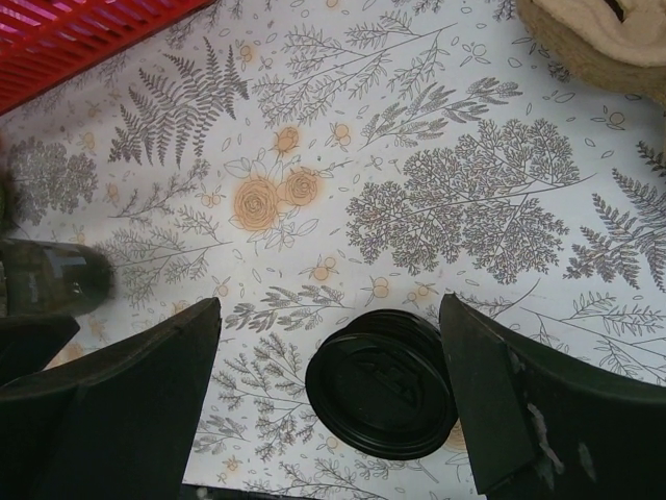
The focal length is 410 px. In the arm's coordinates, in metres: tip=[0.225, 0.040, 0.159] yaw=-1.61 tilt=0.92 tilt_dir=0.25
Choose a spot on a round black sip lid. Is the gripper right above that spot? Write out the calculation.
Round black sip lid: at (378, 385)
Spot straight below the gripper: (404, 281)
Error right in the picture: about -0.010 m
Error up in the picture: about -0.063 m
Picture right, in the arm's axes = (cos(yaw), sin(yaw)) = (cos(-1.61), sin(-1.61)) = (-0.039, -0.999)
Picture up, in the arm's axes = (-sin(yaw), cos(yaw)) = (0.999, -0.039)
Move = error right * picture right + error up * picture up = -0.010 * (-0.039, -0.999) + (-0.063) * (0.999, -0.039) = (-0.063, 0.012) m
Target = tip + move = (0.225, 0.040) + (-0.063, 0.012) = (0.162, 0.052) m
Distance to move = sqrt((-0.063)^2 + 0.012^2) = 0.064 m
Lined up (within 0.02 m)? 0.064 >= 0.02, so no
